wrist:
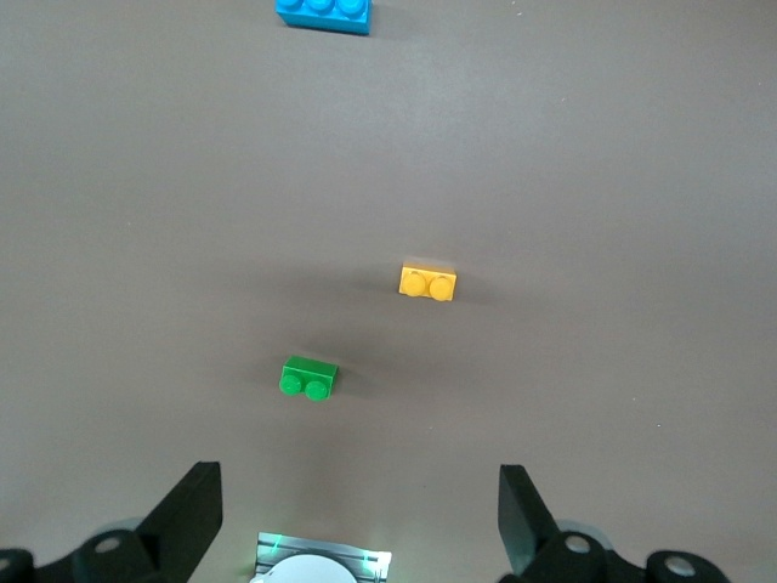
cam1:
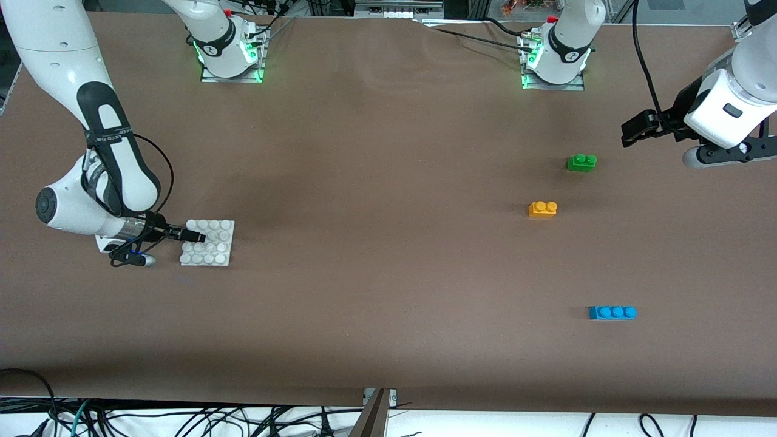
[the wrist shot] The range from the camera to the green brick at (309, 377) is 58.5 cm.
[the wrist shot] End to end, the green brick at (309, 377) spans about 6.5 cm.
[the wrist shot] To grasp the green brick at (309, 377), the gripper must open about 4.6 cm.
